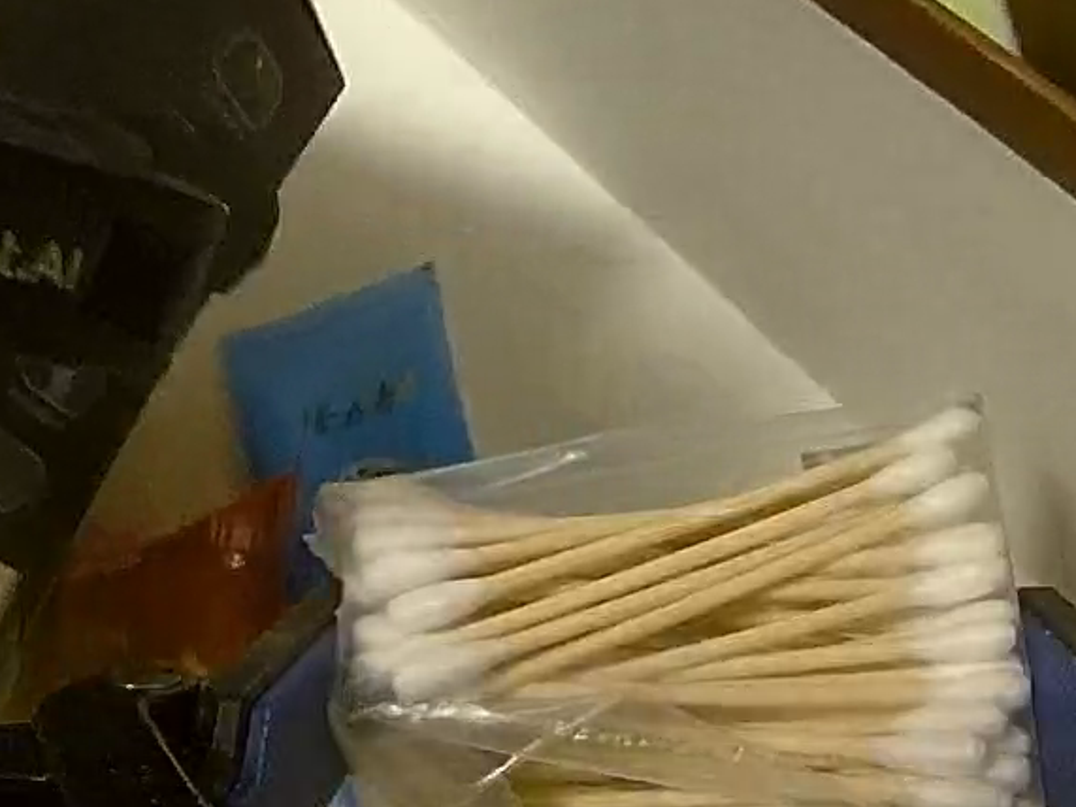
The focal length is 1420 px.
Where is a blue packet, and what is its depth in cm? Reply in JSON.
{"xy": [351, 387], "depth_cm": 26.3}
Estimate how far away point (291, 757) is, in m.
0.11
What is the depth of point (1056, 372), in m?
0.18
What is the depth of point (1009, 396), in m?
0.20
